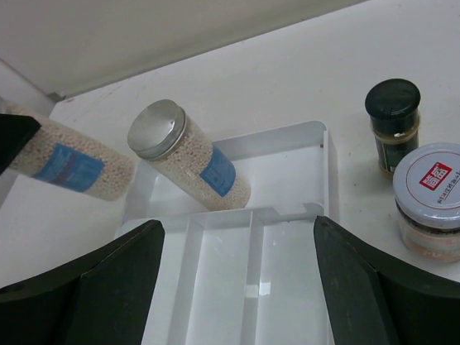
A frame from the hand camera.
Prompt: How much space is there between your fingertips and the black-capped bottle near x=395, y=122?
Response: Approximately 6.7 in

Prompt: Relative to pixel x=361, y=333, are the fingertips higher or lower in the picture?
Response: Higher

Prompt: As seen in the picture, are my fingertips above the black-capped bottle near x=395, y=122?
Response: No

